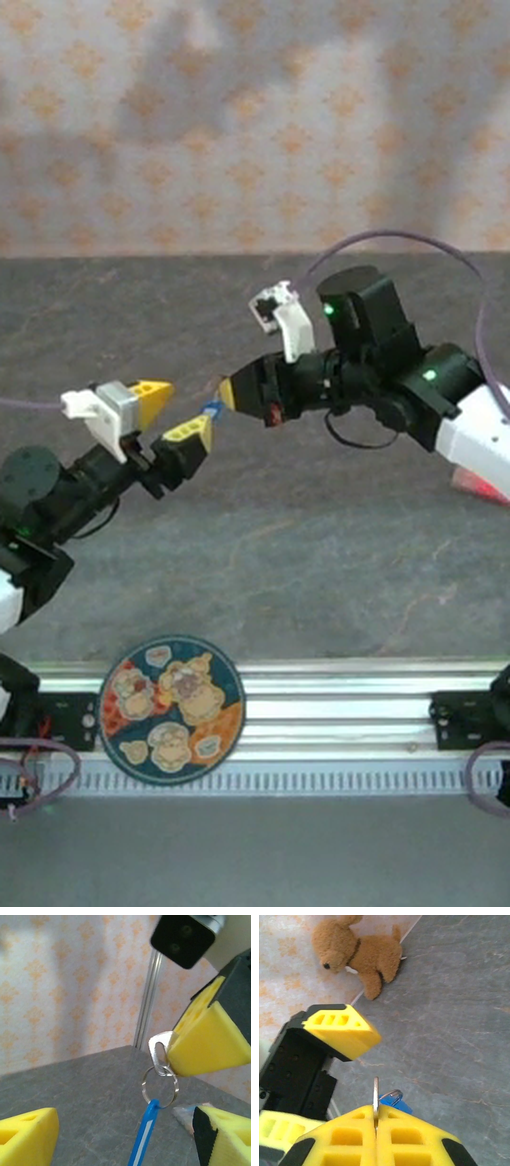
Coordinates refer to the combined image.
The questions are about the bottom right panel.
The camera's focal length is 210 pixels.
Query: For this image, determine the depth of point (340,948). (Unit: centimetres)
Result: I'd say 48 cm.
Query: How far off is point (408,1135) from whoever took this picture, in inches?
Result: Maybe 3 in.
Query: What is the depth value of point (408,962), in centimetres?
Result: Roughly 56 cm.
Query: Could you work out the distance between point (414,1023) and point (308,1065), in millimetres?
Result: Looks like 320 mm.
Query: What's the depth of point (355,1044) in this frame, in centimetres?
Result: Depth: 17 cm.
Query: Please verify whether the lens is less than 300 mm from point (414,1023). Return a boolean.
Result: false
